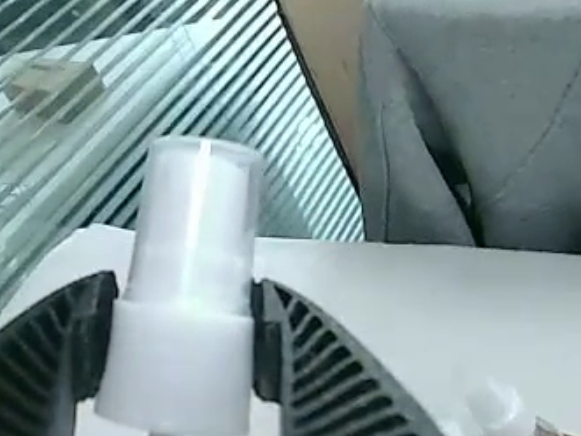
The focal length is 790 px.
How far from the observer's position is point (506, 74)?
0.54 m

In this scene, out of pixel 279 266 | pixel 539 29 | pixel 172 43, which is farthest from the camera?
pixel 172 43

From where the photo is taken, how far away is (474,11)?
0.53 metres

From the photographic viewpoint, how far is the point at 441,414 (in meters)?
0.54

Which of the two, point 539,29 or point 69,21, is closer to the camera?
point 539,29

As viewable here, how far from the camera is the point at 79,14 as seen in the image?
3.011ft

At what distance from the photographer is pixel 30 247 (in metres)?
0.89

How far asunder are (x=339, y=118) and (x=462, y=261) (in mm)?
577

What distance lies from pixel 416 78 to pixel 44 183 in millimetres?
486

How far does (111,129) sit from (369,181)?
0.40m

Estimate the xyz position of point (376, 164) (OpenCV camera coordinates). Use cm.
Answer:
(7.3, -4.6, 68.0)

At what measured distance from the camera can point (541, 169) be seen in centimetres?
58.7

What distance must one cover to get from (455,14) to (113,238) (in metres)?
0.49

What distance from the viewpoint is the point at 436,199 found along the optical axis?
665mm

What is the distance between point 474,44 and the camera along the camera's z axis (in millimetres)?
540

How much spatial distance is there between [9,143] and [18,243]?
0.374ft

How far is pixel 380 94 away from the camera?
2.036ft

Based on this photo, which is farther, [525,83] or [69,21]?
[69,21]

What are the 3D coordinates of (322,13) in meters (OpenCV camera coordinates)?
(0.045, -0.292, 1.129)

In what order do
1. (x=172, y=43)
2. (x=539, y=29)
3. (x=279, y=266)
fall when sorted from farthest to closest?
(x=172, y=43) > (x=279, y=266) > (x=539, y=29)

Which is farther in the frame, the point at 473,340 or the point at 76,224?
the point at 76,224

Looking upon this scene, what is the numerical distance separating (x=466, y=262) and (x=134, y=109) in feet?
1.69

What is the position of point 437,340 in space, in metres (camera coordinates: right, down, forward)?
(0.106, 0.088, 0.593)
